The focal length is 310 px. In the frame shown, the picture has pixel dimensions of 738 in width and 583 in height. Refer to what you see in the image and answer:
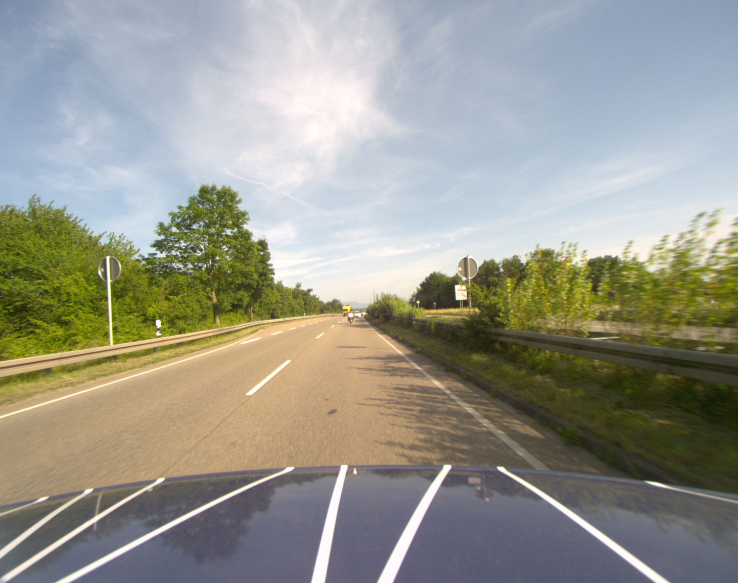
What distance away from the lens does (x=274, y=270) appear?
114 feet

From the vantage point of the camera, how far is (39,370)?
6.00 m

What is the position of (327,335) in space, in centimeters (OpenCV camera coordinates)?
(-291, 298, 2032)

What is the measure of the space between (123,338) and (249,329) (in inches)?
554

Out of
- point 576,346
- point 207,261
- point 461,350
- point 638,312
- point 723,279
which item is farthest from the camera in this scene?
point 207,261

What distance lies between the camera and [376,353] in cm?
1132

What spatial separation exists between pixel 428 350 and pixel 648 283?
689cm

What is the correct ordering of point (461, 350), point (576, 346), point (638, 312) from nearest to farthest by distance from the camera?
point (638, 312), point (576, 346), point (461, 350)

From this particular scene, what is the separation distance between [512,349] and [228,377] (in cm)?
695

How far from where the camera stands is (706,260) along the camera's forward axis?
12.2ft

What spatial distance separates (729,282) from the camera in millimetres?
3783

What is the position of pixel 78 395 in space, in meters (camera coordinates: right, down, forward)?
(-6.34, 2.26, 5.99)

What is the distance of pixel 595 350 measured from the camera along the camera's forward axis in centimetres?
512

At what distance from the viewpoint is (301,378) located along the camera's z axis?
741 centimetres

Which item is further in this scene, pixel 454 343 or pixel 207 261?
pixel 207 261

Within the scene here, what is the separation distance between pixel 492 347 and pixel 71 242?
103 feet

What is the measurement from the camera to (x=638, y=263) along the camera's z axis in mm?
4404

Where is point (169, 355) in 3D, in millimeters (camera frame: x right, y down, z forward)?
(-7669, 2441, 10955)

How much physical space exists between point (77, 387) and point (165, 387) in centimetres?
204

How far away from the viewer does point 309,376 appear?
7.55 metres

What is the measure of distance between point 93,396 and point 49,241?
25120mm

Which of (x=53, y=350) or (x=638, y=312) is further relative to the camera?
(x=53, y=350)

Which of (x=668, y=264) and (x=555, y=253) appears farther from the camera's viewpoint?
(x=555, y=253)
